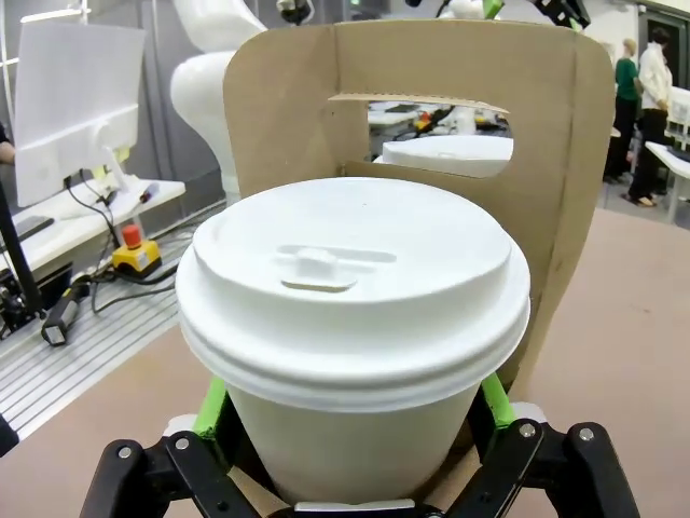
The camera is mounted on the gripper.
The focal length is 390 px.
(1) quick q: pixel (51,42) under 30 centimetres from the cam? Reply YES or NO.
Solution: NO
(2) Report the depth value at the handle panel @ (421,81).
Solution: Approximately 12.8 centimetres
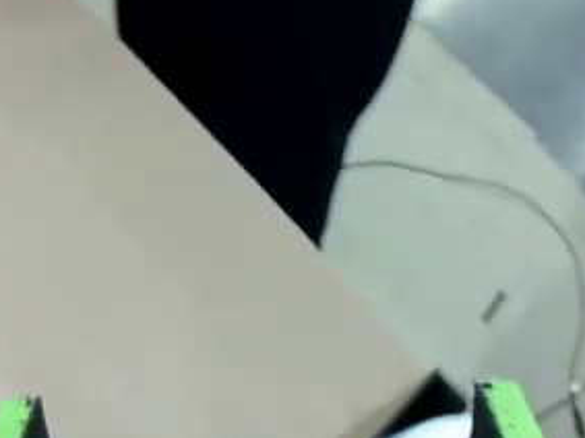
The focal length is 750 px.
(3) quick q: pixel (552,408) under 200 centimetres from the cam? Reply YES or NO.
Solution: YES
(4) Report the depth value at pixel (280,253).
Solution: Approximately 50.1 centimetres
